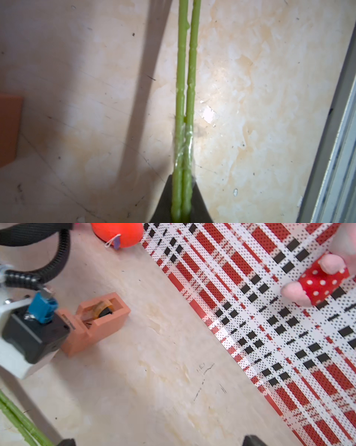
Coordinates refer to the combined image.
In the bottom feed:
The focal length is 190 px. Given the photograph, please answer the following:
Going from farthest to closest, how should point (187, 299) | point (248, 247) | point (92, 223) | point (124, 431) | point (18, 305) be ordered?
point (187, 299) > point (248, 247) > point (92, 223) > point (124, 431) > point (18, 305)

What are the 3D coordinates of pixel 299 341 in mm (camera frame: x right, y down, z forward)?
(309, 18, 528)

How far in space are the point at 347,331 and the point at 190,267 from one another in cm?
41.8

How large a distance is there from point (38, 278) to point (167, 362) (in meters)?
0.309

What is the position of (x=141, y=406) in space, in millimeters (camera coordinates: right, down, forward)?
(-61, 113, 308)

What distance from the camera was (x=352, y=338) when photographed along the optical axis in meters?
0.470

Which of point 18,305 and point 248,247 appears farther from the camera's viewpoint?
point 248,247

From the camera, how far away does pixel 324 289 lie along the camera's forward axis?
385 millimetres

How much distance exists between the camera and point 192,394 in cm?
39.9

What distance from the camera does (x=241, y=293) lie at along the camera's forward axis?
0.570 m

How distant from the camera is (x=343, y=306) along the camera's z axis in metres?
0.466

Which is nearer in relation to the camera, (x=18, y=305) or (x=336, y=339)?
(x=18, y=305)

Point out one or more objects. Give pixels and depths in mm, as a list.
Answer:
- long green stems (13,414): 172 mm
- orange tape dispenser (98,323): 281 mm

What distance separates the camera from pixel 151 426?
0.298 meters

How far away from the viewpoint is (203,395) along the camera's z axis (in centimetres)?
41.8

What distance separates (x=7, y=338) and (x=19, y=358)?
15 millimetres

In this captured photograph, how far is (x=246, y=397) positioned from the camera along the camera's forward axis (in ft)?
1.698
